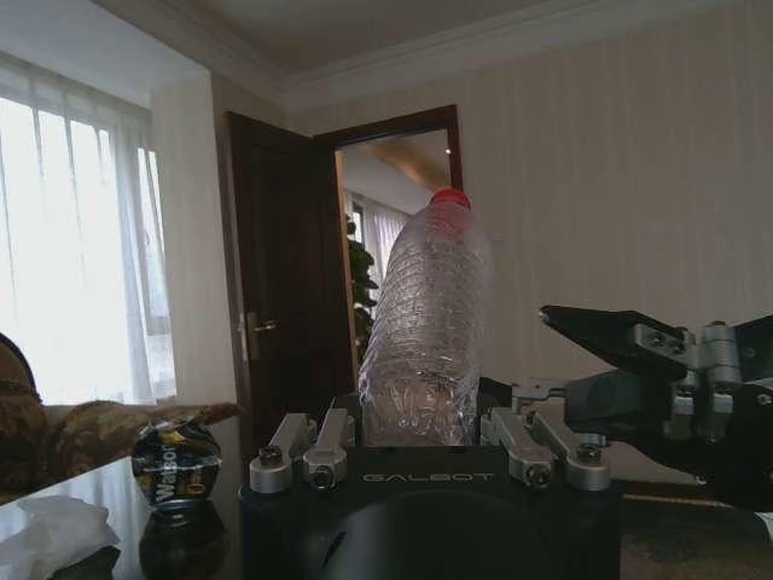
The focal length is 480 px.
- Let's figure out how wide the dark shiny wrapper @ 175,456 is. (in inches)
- Around 3.9 inches across.
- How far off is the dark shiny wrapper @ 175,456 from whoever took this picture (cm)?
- 53.1 centimeters, roughly.
